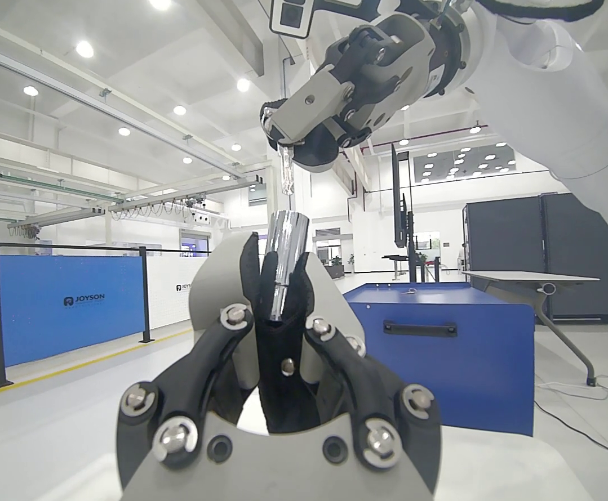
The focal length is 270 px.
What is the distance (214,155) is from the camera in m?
6.282

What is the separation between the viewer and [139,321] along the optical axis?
3066mm

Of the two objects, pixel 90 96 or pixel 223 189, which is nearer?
pixel 90 96

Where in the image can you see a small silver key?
(287, 173)

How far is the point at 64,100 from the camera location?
3770mm

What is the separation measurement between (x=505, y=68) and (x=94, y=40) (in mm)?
4970

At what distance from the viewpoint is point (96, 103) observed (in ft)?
11.799

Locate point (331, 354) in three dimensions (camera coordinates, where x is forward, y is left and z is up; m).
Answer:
(0.082, -0.008, -0.032)

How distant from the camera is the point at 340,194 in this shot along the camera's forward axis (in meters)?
8.239

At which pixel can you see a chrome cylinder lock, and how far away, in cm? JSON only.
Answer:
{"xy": [284, 238], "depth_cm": 12.3}

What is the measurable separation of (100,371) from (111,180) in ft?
18.265

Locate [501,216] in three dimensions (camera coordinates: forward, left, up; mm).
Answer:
(3379, -2388, 411)

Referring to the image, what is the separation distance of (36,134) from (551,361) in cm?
765.2

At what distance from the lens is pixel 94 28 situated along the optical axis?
10.094ft

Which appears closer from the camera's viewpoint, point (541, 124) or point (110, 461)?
point (541, 124)

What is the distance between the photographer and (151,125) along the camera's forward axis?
4787 mm

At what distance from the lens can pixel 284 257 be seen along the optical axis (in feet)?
0.391

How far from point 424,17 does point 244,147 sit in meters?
6.853

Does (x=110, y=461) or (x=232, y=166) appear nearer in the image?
(x=110, y=461)
